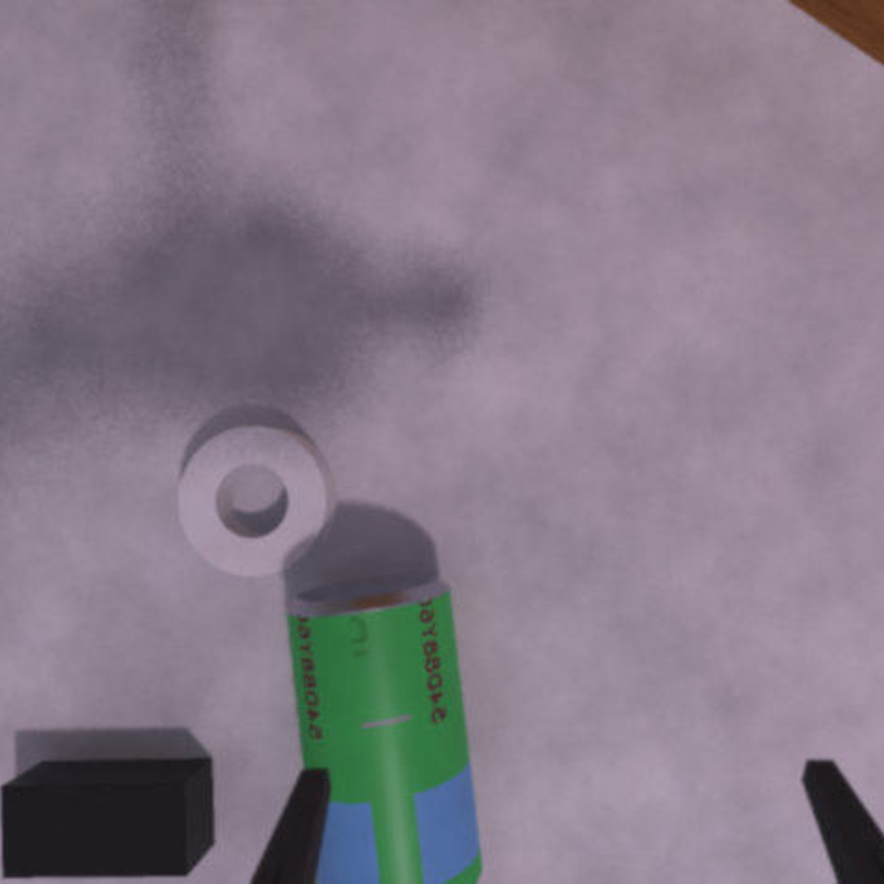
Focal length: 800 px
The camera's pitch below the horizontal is 83°.
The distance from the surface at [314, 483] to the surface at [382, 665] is 8.9 centimeters.
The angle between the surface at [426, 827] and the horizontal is 33°.
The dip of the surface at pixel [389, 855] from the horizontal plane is 8°.
